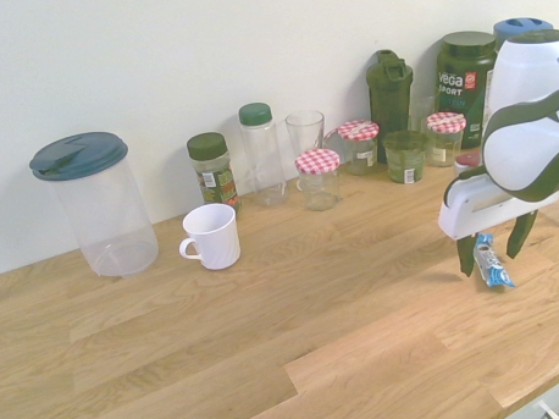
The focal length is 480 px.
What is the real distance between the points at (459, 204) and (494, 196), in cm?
5.9
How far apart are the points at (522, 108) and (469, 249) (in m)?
0.275
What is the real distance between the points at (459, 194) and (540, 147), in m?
0.179
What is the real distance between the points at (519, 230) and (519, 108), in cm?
30.9
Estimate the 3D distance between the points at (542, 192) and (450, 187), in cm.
15.4
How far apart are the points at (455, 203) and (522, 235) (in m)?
0.175
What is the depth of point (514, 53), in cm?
52.5
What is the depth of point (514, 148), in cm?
45.5
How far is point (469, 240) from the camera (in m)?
0.671
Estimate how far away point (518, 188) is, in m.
0.472
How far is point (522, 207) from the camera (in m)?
0.673
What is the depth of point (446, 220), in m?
0.637
